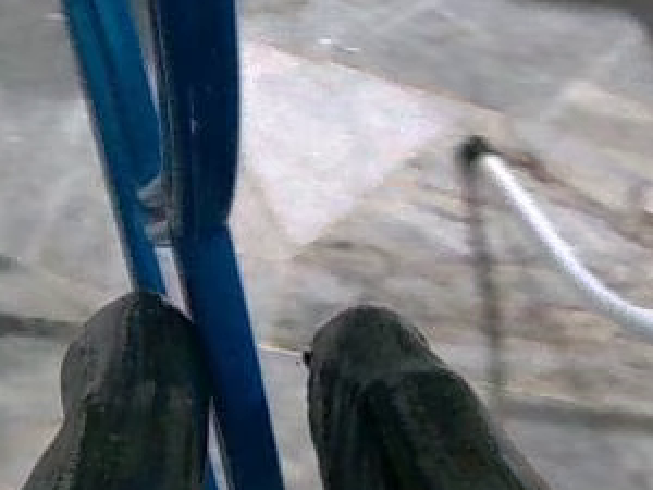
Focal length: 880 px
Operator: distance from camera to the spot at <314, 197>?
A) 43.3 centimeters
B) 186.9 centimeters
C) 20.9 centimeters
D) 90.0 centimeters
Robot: D
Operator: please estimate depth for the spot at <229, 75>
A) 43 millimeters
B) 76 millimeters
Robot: B
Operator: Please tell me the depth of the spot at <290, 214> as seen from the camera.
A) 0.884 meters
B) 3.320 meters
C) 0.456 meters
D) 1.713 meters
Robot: A
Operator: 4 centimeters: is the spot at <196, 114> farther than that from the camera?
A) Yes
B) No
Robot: A
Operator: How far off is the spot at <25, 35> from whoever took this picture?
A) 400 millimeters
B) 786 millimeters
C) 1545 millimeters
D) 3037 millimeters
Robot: B
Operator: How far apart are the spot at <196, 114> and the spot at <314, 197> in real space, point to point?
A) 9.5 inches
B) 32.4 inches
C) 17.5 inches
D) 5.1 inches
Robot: B
